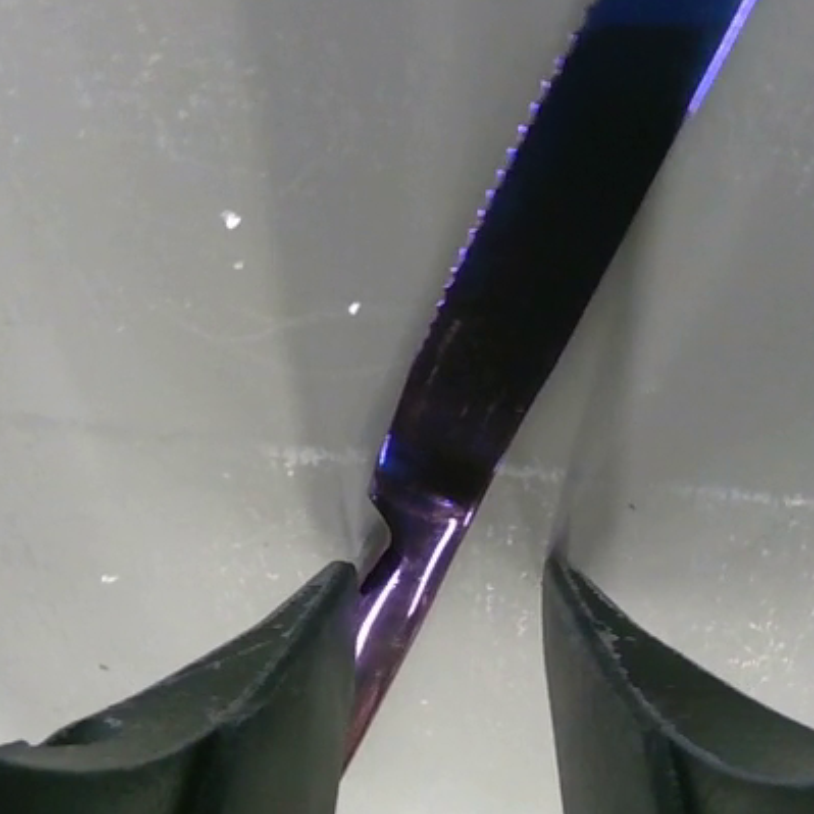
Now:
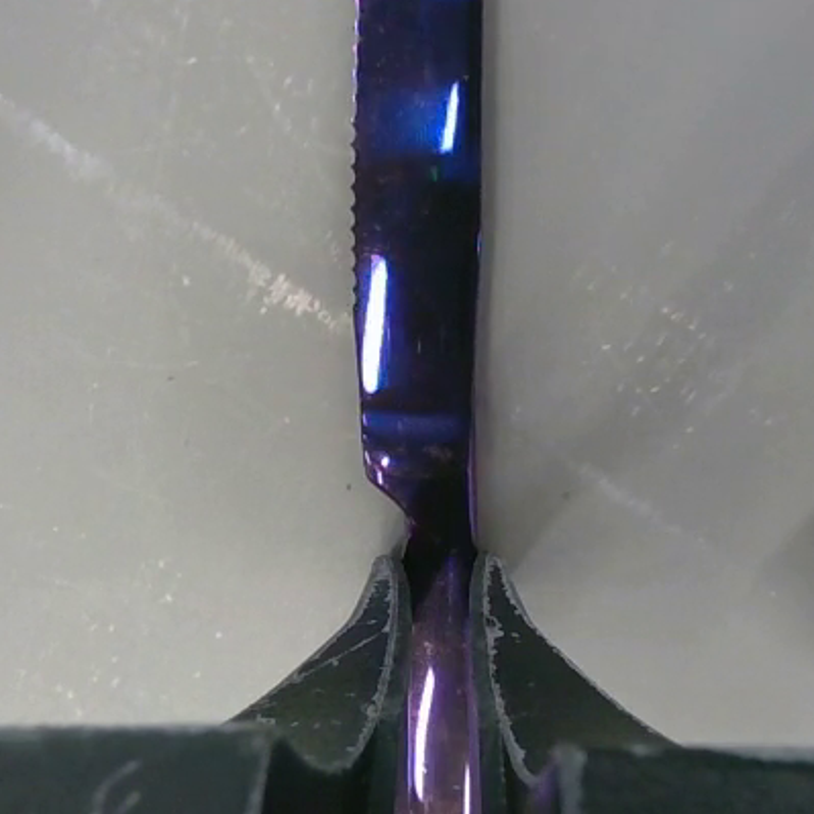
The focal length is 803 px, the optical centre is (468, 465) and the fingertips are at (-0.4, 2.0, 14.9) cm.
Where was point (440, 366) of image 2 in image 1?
[479, 431]
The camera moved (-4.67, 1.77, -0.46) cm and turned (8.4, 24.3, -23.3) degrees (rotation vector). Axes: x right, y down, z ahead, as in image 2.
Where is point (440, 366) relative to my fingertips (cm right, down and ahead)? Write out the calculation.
Match in image 1: (479, 431)
Lens distortion: small
Without the rotation = (479, 431) rotated by (-8.4, -24.3, 23.3) degrees = (117, 484)
Parallax in x = 117 - 440 = -323 px
Pixels from centre = 117 - 468 = -351 px
Depth = (focal length * move right - pixels from centre * move ahead) / parallax = (803 * (-4.67) - (-351) * (-0.46)) / (-323) = (-3750.01 - 161.46) / (-323) = -3911.47 / (-323) = 12.1 cm
Right of the camera = (x - centre x) * depth / focal length = (440 - 468) * 12.1 / 803 = -0.4 cm
Down from the camera = (y - centre y) * depth / focal length = (366 - 465) * 12.1 / 803 = -1.5 cm
From the fingertips = (right, down, depth) - fingertips = (-0.4, -1.5, 12.1) - (-0.4, 2.0, 14.9) = (0.0, -3.5, -2.8) cm
Between the fingers? no
